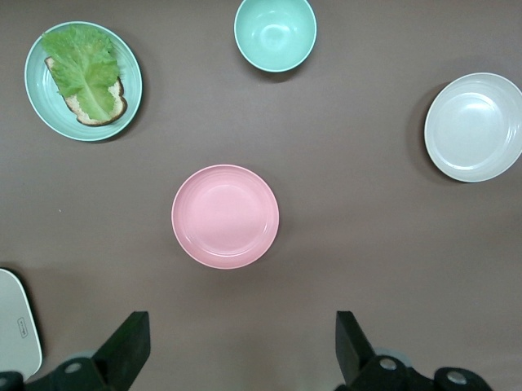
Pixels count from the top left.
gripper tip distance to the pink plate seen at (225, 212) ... 17.6 inches
